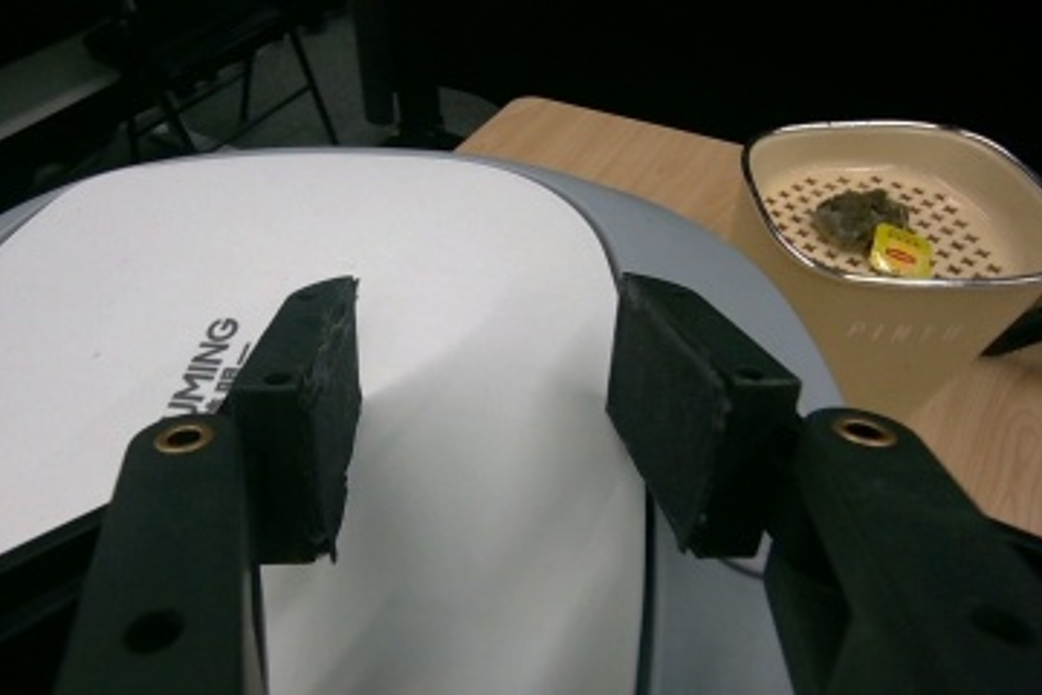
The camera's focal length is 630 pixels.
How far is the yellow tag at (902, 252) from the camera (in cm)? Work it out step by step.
Actual size ≈ 3.1 cm
Edge pixels: (871, 246), (930, 259)
Apparent size = sqrt((930 - 871)^2 + (259 - 246)^2) = 60 px
Depth = focal length * actual size / apparent size = 630 * 3.1 / 60 = 32.5 cm
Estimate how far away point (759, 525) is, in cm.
8.1
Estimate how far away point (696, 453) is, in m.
0.08
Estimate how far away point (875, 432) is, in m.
0.07
